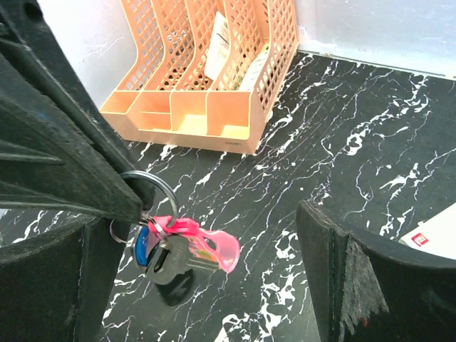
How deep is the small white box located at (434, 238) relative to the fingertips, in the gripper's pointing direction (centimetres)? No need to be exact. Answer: 5 cm
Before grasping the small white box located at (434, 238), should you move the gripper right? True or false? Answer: true
